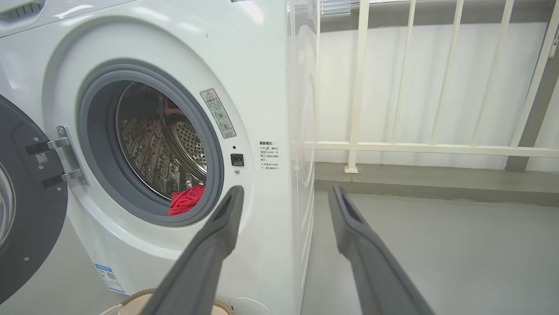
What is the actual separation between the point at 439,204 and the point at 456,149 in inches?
12.74

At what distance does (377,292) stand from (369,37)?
4.388 feet

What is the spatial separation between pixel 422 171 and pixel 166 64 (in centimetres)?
136.9

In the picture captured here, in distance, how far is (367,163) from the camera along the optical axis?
1.37 metres

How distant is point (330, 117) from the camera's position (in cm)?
126.8

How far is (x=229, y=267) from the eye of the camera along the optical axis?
46.0 cm

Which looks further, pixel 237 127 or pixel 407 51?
pixel 407 51

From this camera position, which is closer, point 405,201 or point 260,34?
point 260,34

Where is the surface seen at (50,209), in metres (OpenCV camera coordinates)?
(-0.483, 0.074, 0.431)

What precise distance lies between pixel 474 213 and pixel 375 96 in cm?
75.1

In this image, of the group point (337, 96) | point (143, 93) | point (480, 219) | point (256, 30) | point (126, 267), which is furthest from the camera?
point (337, 96)

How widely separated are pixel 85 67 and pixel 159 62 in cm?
16.3

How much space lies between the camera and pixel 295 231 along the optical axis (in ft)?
1.37

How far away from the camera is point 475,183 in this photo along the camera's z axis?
41.67 inches

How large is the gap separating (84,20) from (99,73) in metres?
0.08

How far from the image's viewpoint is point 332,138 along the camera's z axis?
1.31 metres

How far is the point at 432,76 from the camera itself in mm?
1069

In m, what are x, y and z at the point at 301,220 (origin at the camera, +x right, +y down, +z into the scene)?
(0.052, 0.102, 0.476)

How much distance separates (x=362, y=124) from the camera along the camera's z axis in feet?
4.10

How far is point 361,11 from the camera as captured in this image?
0.97m

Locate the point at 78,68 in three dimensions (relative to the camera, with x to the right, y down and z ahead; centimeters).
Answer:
(-36.8, -19.4, 37.7)

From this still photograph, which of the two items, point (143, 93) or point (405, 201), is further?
point (405, 201)

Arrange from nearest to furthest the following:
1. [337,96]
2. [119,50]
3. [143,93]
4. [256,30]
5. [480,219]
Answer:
[256,30] < [119,50] < [143,93] < [480,219] < [337,96]
